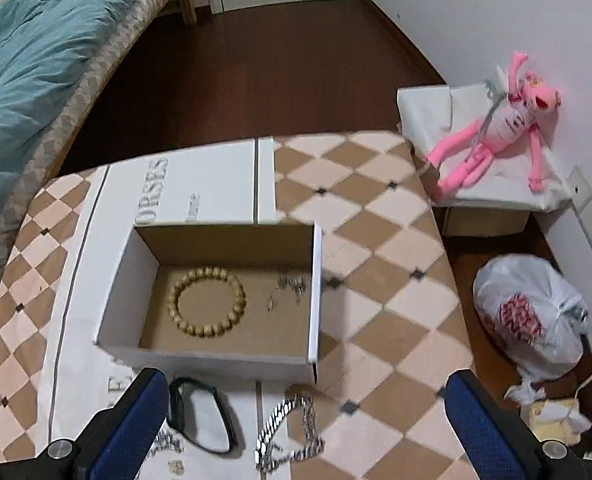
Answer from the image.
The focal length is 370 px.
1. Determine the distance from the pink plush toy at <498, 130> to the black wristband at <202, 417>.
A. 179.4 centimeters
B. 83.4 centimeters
B.
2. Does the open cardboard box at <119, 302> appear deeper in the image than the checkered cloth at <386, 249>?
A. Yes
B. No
B.
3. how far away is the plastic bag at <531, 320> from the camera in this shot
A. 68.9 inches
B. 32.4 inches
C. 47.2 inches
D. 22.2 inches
D.
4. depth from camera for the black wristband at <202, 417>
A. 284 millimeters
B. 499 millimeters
A.
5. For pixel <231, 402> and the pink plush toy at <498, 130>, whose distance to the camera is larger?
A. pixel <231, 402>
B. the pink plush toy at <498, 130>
B.
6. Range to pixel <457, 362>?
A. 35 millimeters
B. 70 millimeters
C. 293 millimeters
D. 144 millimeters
C.
